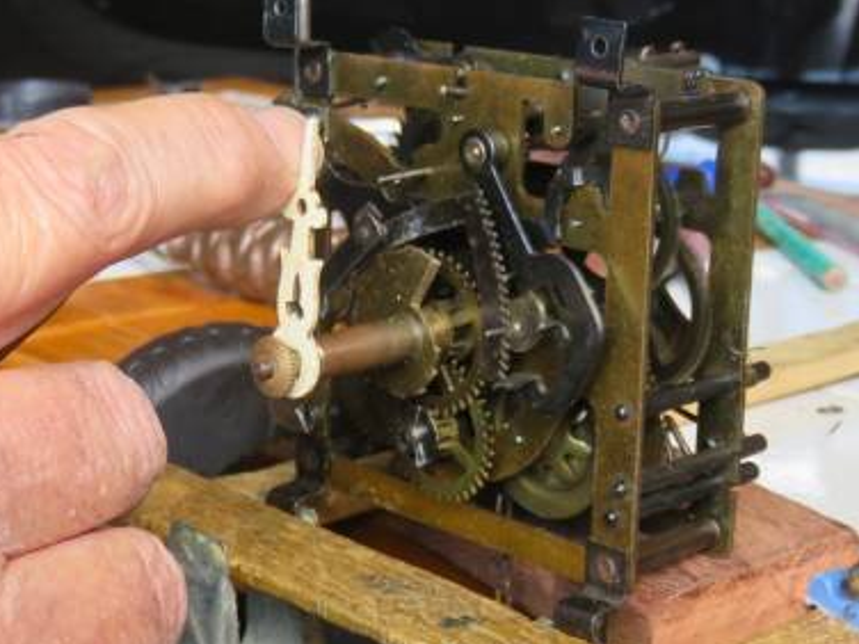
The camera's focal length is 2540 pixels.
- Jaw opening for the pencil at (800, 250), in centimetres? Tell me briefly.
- To grasp the pencil at (800, 250), the gripper must open about 0.7 centimetres.
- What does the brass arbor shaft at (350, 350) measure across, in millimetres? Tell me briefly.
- Edge to edge, the brass arbor shaft at (350, 350) spans 7 millimetres.
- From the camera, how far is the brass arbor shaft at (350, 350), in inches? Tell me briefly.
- The z-distance from the camera to the brass arbor shaft at (350, 350) is 15.8 inches.
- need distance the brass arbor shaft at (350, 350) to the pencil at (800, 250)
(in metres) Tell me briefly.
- Between the brass arbor shaft at (350, 350) and the pencil at (800, 250), the distance is 0.257 metres.
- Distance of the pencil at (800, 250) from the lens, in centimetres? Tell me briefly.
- Relative to the camera, the pencil at (800, 250) sits at a depth of 63.0 centimetres.
